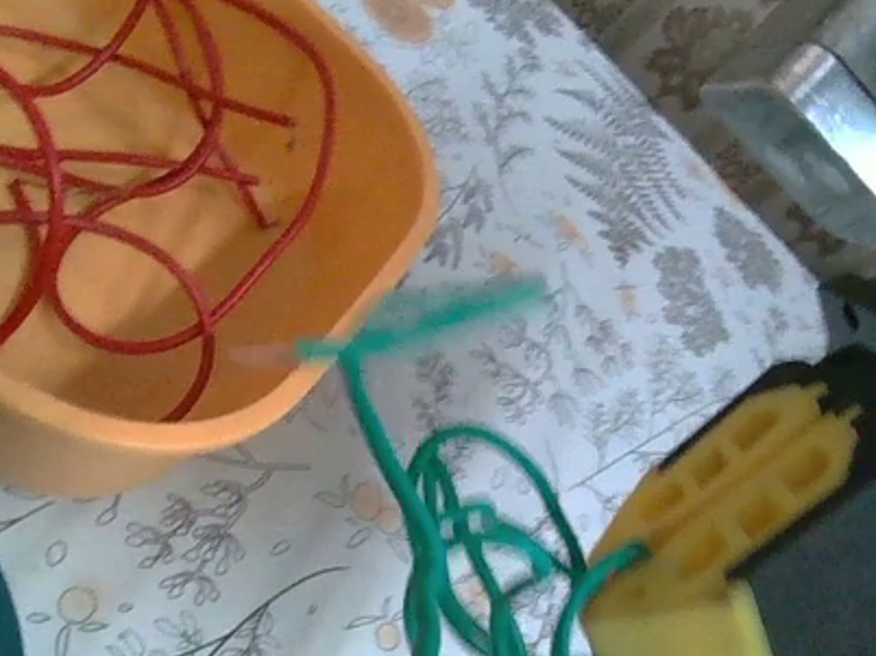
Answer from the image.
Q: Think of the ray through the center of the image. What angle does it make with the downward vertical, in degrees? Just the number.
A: 48
